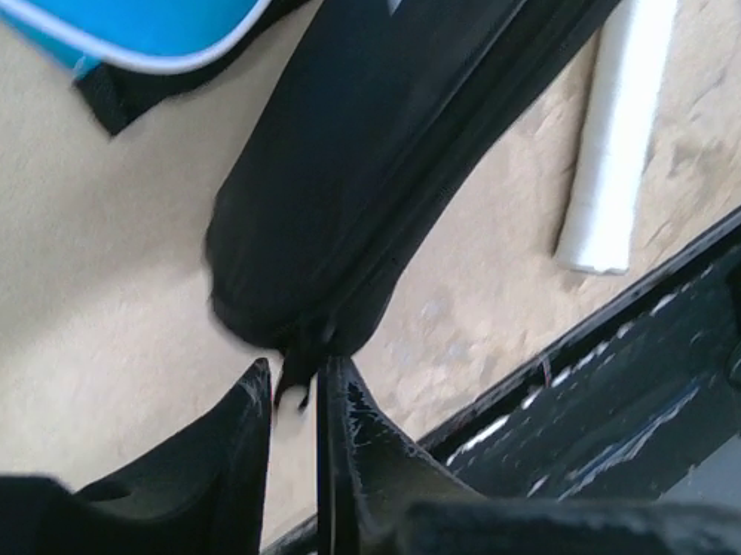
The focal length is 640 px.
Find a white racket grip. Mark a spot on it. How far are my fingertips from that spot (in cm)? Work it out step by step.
Where the fingertips would meet: pixel (308, 372), depth ≈ 14.8 cm
White racket grip: pixel (624, 125), depth ≈ 25.4 cm
Ahead = object depth − fingertip depth = 25.4 − 14.8 = 10.6 cm
Right of the fingertips ≈ 12.0 cm
Down from the fingertips ≈ -8.0 cm
Straight-line distance = √(ahead² + right² + down²) = √(10.6² + 12.0² + (-8.0)²) = 17.9 cm
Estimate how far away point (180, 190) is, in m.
0.21
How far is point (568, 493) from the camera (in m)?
0.32
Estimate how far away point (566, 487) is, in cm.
31.8
